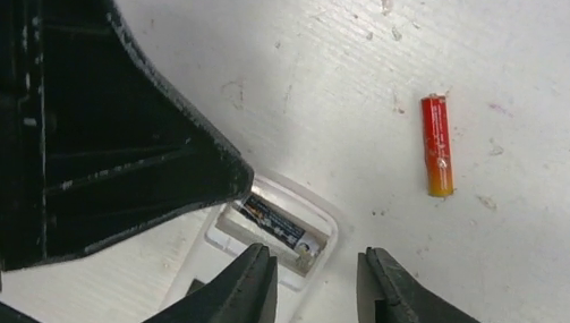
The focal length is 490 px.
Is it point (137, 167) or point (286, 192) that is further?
point (286, 192)

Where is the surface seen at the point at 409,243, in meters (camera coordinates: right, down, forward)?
(0.057, 0.037, 0.219)

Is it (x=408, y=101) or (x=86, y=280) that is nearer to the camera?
(x=408, y=101)

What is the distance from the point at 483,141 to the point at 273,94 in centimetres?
9.4

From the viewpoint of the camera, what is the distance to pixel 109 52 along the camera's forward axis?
5.06 inches

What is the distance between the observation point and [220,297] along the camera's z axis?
0.099 meters

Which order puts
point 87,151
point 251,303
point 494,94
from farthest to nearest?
1. point 494,94
2. point 87,151
3. point 251,303

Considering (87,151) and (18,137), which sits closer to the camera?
(18,137)

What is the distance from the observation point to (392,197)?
0.218 m

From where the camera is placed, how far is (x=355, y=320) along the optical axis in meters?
0.226

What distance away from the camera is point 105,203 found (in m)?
0.150

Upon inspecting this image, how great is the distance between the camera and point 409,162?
0.705ft

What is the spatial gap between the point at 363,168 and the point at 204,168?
80 millimetres

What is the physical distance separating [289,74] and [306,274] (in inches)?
3.59

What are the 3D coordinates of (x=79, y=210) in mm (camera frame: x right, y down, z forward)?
(-58, 14, 145)

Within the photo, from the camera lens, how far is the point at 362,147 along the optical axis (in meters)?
0.217

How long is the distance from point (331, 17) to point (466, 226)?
0.109 m

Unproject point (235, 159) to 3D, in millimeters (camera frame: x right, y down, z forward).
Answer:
(-17, -1, 174)

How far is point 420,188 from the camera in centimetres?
21.5

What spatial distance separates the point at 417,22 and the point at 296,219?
3.97 inches

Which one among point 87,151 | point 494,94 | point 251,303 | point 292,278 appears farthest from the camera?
point 292,278

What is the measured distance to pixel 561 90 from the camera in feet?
0.664

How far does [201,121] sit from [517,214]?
144 millimetres
